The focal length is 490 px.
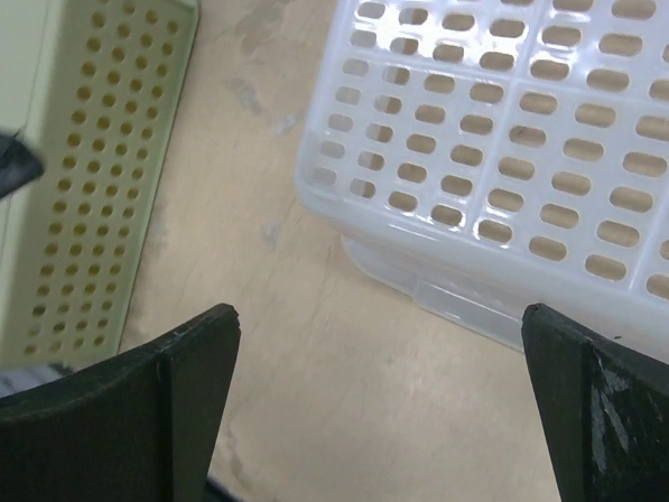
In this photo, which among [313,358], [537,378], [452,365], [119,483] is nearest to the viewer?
[119,483]

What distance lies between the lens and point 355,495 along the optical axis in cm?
28.3

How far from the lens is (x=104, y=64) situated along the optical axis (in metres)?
0.320

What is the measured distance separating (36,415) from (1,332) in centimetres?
31.7

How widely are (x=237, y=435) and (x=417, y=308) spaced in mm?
163

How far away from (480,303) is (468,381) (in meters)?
0.042

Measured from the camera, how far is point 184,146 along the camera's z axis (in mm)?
361

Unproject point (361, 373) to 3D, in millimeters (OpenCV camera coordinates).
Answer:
(16, 71, 281)

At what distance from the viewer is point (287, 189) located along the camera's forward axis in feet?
1.019

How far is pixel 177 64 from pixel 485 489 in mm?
334

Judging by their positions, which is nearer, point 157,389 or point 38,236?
point 157,389

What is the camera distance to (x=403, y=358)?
0.266 m

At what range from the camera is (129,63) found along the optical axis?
0.331 meters

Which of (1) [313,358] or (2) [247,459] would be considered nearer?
(1) [313,358]

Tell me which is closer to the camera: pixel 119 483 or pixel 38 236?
pixel 119 483

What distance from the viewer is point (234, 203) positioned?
33.5 centimetres

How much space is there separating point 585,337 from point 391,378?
0.571 ft

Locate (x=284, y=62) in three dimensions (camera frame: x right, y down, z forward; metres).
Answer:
(-0.031, -0.118, 0.312)

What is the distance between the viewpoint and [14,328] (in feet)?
1.111

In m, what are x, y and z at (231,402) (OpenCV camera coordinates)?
(-0.069, 0.104, 0.337)

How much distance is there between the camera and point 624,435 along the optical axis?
82 millimetres

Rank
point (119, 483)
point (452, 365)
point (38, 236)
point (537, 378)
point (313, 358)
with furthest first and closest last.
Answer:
point (38, 236) → point (313, 358) → point (452, 365) → point (537, 378) → point (119, 483)

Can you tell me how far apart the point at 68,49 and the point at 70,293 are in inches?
6.30
